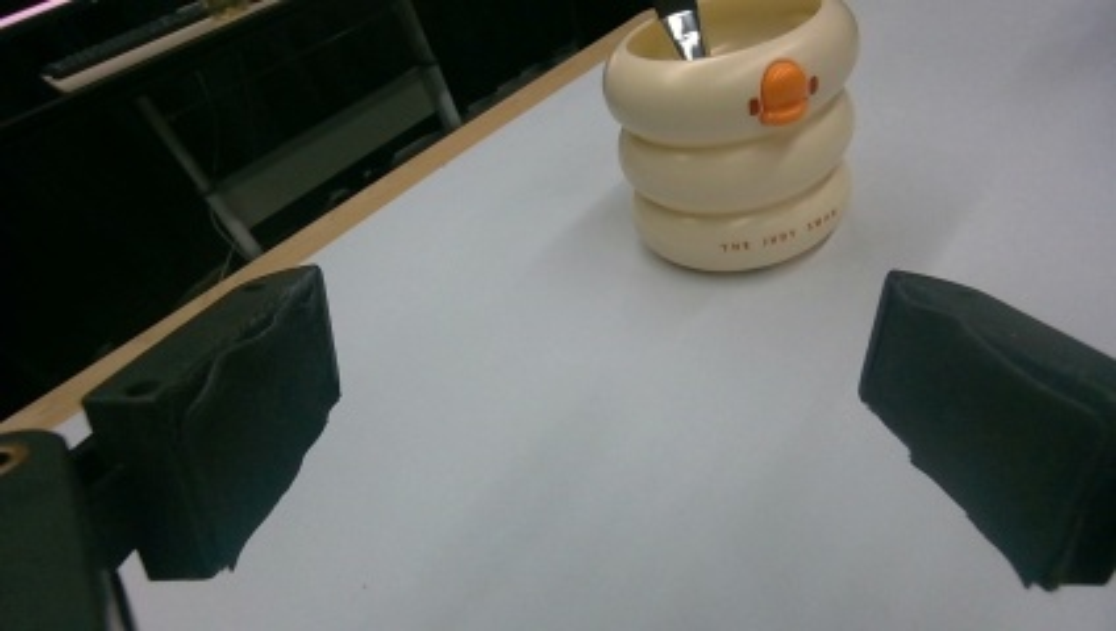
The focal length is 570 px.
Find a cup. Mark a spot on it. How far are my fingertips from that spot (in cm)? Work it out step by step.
Where the fingertips would meet: at (608, 326), depth: about 11.2 cm
Cup: at (733, 119), depth: about 21.2 cm
Forward = object depth - fingertip depth = 21.2 - 11.2 = 10.0 cm
Right of the fingertips: about 5.5 cm
Down from the fingertips: about -7.5 cm
Total distance = sqrt(forward^2 + right^2 + down^2) = sqrt(10.0^2 + 5.5^2 + (-7.5)^2) = 13.7 cm
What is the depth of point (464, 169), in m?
0.447
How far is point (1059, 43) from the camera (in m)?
0.346
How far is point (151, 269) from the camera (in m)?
1.500
